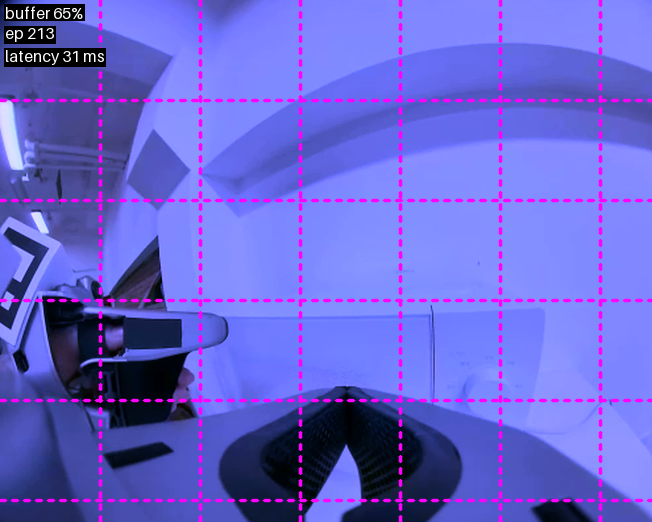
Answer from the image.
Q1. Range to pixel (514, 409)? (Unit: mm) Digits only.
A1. 106

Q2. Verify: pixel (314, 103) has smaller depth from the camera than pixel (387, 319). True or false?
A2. False

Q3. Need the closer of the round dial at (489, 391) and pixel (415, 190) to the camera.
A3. round dial at (489, 391)

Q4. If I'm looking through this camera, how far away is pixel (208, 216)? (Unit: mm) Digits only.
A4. 666

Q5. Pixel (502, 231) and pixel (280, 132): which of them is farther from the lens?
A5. pixel (280, 132)

